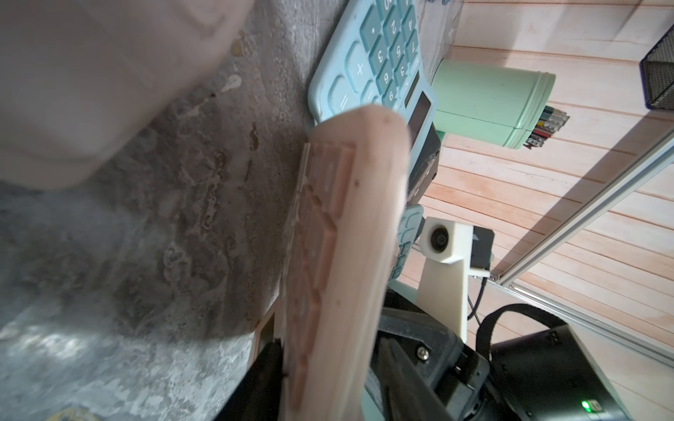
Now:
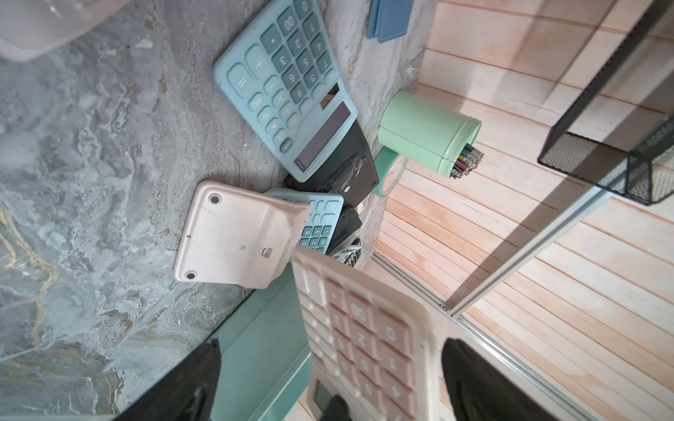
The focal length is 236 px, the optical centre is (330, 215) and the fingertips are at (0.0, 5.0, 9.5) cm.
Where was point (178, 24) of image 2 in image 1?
[269, 36]
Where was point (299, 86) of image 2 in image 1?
[391, 87]
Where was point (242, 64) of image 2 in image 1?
[343, 76]
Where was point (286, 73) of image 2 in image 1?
[381, 73]
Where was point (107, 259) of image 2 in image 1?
[208, 387]
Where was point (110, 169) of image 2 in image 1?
[203, 283]
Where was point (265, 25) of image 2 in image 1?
[364, 9]
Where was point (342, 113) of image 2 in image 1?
[423, 107]
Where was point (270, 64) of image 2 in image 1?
[368, 66]
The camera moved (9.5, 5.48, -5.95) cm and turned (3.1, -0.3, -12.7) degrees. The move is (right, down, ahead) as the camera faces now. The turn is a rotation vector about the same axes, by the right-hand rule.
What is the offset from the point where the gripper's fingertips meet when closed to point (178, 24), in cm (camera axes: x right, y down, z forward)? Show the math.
Match in image 1: (269, 36)
Lens distortion: small
With the camera's turn undone = (269, 36) rotated by (-3.1, 0.3, 12.7) degrees = (310, 47)
Disparity in x = 310 - 178 = 132 px
Pixels from centre = 310 - 330 = -20 px
Depth = (focal length * move right - pixels from centre * move ahead) / disparity = (236 * 9.5 - (-20) * (-5.95)) / 132 = (2242 - 119) / 132 = 2123 / 132 = 16.1 cm
Right of the camera ~ -10.4 cm
Down from the camera ~ -12.3 cm
From the fingertips = (right, down, depth) - fingertips = (-10.4, -12.3, 16.1) - (0.0, 5.0, 9.5) = (-10.4, -17.3, 6.6) cm
Between the fingers? no
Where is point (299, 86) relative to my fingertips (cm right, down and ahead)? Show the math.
Match in image 1: (391, 87)
Lens distortion: small
With the camera's turn undone = (391, 87) rotated by (-3.1, 0.3, 12.7) degrees = (415, 119)
Disparity in x = 415 - 299 = 116 px
Pixels from centre = 415 - 330 = 85 px
Depth = (focal length * move right - pixels from centre * move ahead) / disparity = (236 * 9.5 - 85 * (-5.95)) / 116 = (2242 - (-505.75)) / 116 = 2747.75 / 116 = 23.7 cm
Right of the camera ~ -3.1 cm
Down from the camera ~ -12.1 cm
From the fingertips = (right, down, depth) - fingertips = (-3.1, -12.1, 23.7) - (0.0, 5.0, 9.5) = (-3.1, -17.1, 14.2) cm
Between the fingers? no
